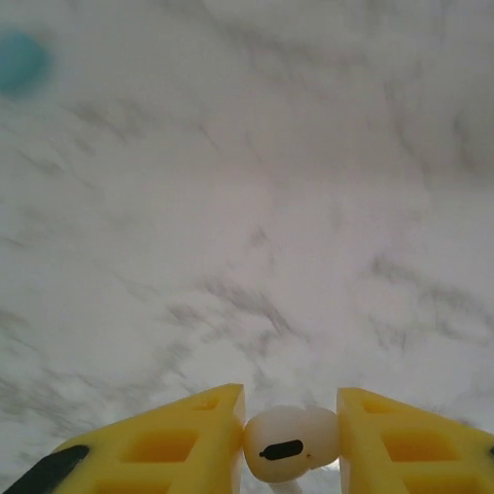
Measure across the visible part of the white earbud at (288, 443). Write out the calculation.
Physical size: about 2.0 cm
Edge pixels: (243, 446), (337, 441)
Apparent size = sqrt((337 - 243)^2 + (446 - 441)^2) = 94 px
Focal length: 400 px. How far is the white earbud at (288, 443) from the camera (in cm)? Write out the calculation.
Depth = focal length * physical size / apparent size = 400 * 2.0 / 94 = 8.5 cm
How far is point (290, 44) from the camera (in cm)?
28.9
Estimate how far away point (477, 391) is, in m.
0.25
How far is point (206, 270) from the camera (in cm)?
29.4
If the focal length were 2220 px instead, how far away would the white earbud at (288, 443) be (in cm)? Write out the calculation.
Depth = focal length * physical size / apparent size = 2220 * 2.0 / 94 = 47.2 cm
